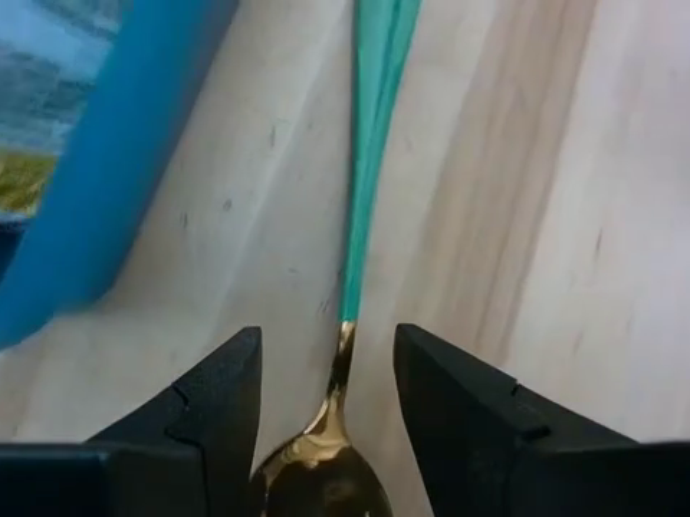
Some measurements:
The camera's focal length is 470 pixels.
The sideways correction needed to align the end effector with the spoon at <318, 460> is 2 mm to the left.
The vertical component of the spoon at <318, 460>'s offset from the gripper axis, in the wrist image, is 32 mm down.
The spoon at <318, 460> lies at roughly 117 mm from the camera.
